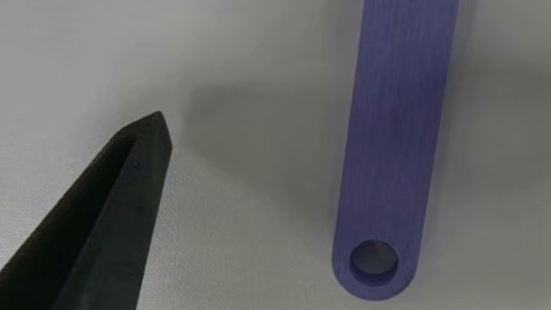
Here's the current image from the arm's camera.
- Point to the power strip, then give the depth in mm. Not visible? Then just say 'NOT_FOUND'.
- NOT_FOUND
- Tell me the distance from the viewpoint to the spot at <516, 135>. A rough figure will do.
- Close to 123mm.
- Does this frame include the purple strip?
- yes
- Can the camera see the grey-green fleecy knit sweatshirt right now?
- no
